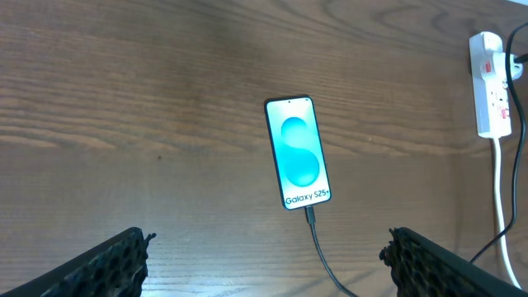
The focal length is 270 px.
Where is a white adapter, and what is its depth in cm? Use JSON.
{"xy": [488, 57], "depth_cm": 48.9}
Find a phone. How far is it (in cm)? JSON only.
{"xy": [290, 110], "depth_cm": 39.1}
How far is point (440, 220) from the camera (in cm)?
46.0
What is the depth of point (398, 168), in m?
0.45
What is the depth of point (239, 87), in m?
0.38
